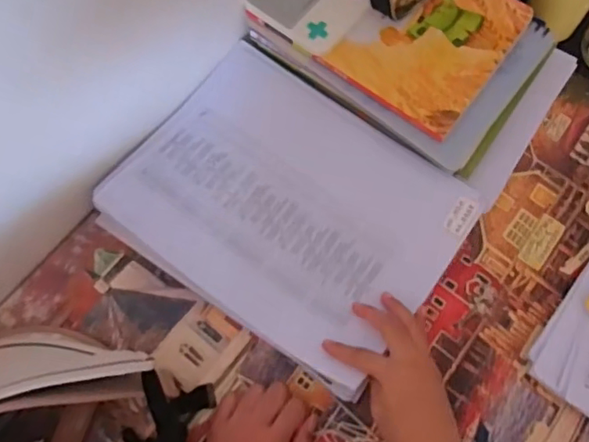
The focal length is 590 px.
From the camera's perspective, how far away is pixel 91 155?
1.779 feet

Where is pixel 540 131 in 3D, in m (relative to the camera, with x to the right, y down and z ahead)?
(0.255, -0.092, 0.577)

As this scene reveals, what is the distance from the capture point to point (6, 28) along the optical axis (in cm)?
41.2

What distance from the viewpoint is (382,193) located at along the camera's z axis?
0.550 meters

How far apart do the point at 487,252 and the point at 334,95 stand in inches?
8.40

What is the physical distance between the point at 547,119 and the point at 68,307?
50.0 cm

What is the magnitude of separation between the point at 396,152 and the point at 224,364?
247 mm

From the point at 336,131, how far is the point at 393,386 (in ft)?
0.810

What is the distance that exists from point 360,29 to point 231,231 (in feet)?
0.749

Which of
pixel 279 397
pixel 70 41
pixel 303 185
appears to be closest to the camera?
pixel 70 41

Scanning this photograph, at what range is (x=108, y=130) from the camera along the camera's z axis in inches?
21.34

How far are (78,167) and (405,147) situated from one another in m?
0.296

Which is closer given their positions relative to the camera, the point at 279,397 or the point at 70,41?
the point at 70,41

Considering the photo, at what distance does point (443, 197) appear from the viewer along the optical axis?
537 millimetres

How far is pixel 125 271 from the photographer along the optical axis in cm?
57.7

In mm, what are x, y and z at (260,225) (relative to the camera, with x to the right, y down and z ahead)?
(-30, 3, 556)

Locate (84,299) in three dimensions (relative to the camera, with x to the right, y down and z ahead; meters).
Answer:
(-0.188, 0.069, 0.577)

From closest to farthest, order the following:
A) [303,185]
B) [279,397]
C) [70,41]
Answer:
[70,41] < [279,397] < [303,185]

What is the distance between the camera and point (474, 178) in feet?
1.819

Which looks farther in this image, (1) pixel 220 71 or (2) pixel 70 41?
(1) pixel 220 71

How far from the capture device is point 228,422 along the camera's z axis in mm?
509

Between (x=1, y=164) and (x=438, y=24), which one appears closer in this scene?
(x=1, y=164)

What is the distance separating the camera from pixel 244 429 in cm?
50.0
